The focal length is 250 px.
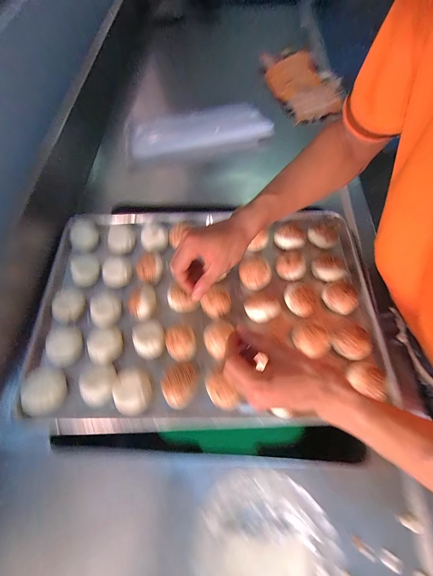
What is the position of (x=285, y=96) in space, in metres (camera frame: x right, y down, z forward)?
(0.219, -0.607, 0.789)

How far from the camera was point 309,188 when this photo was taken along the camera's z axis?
14.20 inches

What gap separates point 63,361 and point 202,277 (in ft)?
0.918

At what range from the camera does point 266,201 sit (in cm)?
34.1

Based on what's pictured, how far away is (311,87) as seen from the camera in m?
0.803

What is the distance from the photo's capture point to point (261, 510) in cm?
34.8

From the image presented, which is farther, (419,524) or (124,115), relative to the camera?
(124,115)

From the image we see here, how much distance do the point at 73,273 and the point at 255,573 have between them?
537mm

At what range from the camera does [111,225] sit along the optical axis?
541mm

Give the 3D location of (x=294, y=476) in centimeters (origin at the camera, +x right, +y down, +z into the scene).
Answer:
(11.6, 28.1, 37.4)

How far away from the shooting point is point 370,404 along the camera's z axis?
0.252 meters

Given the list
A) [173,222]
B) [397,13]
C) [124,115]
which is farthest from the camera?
[124,115]

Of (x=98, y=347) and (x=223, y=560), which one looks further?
(x=98, y=347)

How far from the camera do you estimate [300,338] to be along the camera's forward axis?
1.396 ft

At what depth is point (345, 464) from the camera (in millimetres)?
382

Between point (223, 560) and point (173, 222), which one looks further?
point (173, 222)

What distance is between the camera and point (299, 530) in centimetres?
33.9

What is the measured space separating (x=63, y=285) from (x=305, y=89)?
91.3 centimetres

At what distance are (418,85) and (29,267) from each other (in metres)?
0.636

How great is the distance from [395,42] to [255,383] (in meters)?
0.369

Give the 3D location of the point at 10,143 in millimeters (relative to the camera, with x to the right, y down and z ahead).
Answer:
(-574, -404, 698)

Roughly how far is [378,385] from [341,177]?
0.323 meters

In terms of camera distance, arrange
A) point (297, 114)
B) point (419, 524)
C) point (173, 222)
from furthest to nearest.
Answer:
point (297, 114)
point (173, 222)
point (419, 524)
